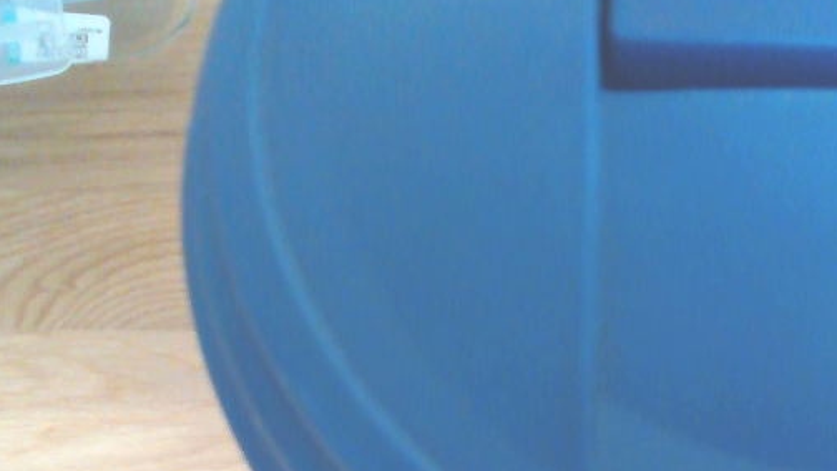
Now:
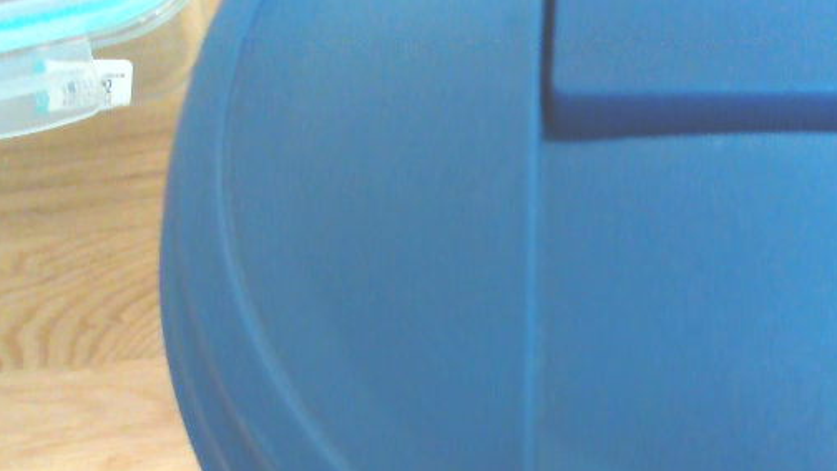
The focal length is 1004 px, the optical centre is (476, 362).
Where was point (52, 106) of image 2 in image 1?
[24, 58]
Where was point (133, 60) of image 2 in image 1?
[111, 16]
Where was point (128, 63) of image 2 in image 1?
[105, 19]
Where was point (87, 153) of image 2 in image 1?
[58, 106]
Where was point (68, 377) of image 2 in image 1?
[14, 340]
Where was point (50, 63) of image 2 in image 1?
[23, 14]
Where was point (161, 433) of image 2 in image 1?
[102, 409]
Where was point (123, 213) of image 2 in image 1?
[89, 173]
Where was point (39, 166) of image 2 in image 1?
[7, 115]
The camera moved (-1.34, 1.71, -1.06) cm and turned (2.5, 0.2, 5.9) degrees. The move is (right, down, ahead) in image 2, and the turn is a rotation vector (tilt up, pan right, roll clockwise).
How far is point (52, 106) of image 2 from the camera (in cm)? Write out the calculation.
In image 1: (24, 58)
Lens distortion: small
Corrected for the turn = (24, 58) rotated by (-2.5, -0.2, -5.9) degrees = (-2, 152)
Disparity in x = -2 - 52 = -54 px
Pixels from centre = -2 - 476 = -478 px
Depth = (focal length * move right - pixels from centre * move ahead) / disparity = (1004 * (-1.34) - (-478) * (-1.06)) / (-54) = (-1345.36 - 506.68) / (-54) = -1852.04 / (-54) = 34.3 cm
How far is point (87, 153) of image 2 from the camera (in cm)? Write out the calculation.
In image 1: (58, 106)
Lens distortion: small
Corrected for the turn = (58, 106) rotated by (-2.5, -0.2, -5.9) degrees = (36, 196)
Disparity in x = 36 - 87 = -51 px
Pixels from centre = 36 - 476 = -440 px
Depth = (focal length * move right - pixels from centre * move ahead) / disparity = (1004 * (-1.34) - (-440) * (-1.06)) / (-51) = (-1345.36 - 466.4) / (-51) = -1811.76 / (-51) = 35.5 cm
